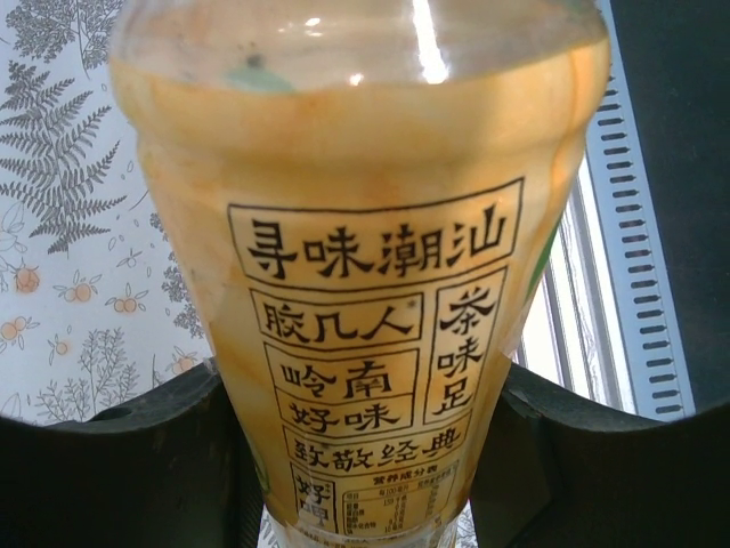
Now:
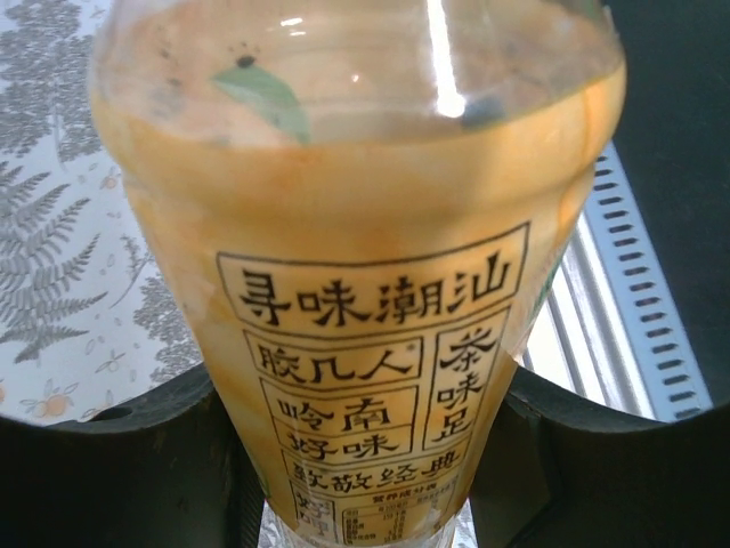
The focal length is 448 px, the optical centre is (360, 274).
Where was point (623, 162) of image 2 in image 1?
[631, 94]
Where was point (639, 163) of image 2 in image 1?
[650, 100]
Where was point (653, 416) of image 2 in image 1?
[621, 344]
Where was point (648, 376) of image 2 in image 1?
[623, 308]
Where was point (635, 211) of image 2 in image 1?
[637, 147]
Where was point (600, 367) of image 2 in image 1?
[578, 296]
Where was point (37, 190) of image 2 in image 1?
[63, 95]
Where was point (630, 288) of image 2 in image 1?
[619, 224]
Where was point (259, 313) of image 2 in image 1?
moved
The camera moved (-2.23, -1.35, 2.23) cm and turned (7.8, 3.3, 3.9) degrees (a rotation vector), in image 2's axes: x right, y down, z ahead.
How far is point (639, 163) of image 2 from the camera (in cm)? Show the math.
In image 1: (650, 100)
Lens distortion: small
Without the rotation = (650, 100) rotated by (-7.8, -3.3, -3.9) degrees = (594, 155)
Disparity in x = 594 - 639 = -45 px
Pixels from centre = 594 - 360 = 234 px
Depth = (focal length * move right - pixels from centre * move ahead) / disparity = (448 * (-2.23) - 234 * 2.23) / (-45) = (-999.04 - 521.82) / (-45) = -1520.86 / (-45) = 33.8 cm
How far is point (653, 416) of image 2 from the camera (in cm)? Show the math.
In image 1: (621, 344)
Lens distortion: small
Without the rotation = (621, 344) rotated by (-7.8, -3.3, -3.9) degrees = (600, 388)
Disparity in x = 600 - 653 = -53 px
Pixels from centre = 600 - 360 = 240 px
Depth = (focal length * move right - pixels from centre * move ahead) / disparity = (448 * (-2.23) - 240 * 2.23) / (-53) = (-999.04 - 535.2) / (-53) = -1534.24 / (-53) = 28.9 cm
